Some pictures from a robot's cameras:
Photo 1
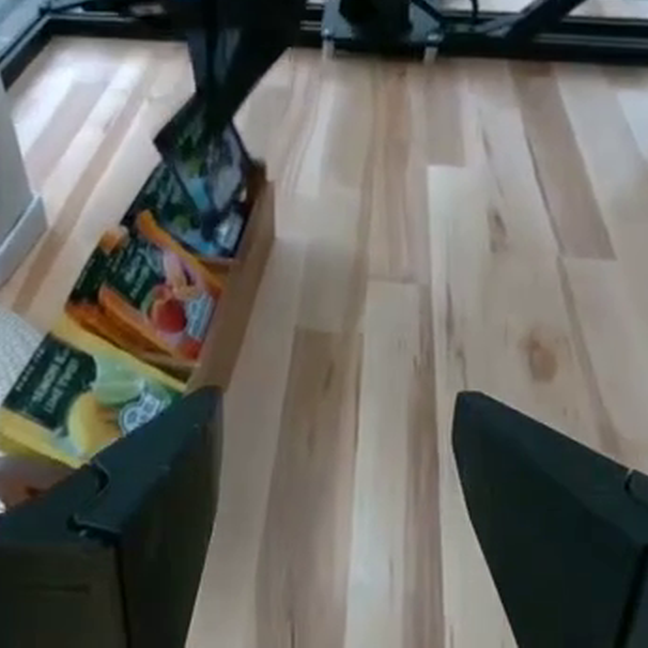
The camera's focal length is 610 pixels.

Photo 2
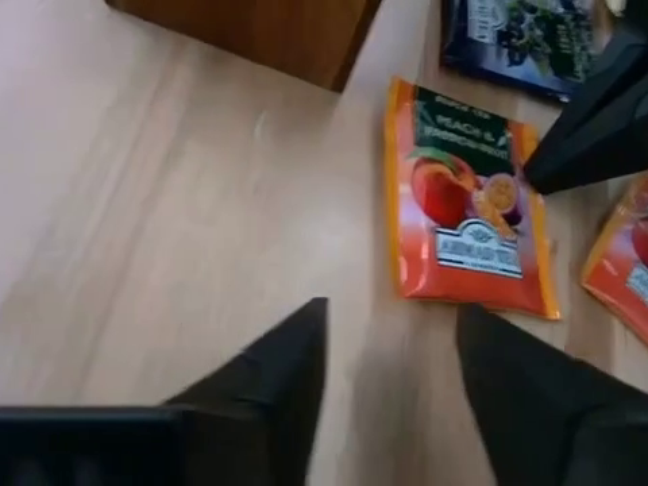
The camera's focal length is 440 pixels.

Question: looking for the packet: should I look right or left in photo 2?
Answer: right

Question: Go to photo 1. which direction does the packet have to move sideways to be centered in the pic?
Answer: right

